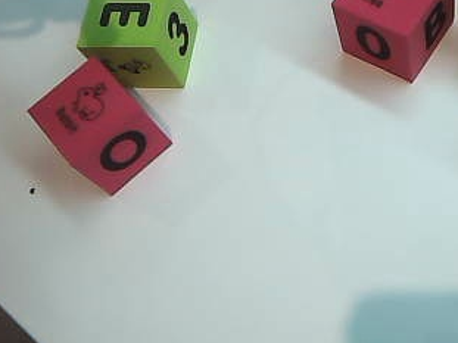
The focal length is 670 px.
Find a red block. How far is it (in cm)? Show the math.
Pixel: (102, 124)
Edge pixels: (61, 83), (138, 172)
Size in the image = sqrt((138 - 61)**2 + (172 - 83)**2) = 118 px
Physical size ~ 6.9 cm
Distance = focal length * physical size / size in the image = 670 * 6.9 / 118 = 39.2 cm
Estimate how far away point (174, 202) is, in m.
0.408
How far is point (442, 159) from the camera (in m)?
0.383
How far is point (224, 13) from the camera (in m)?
0.453
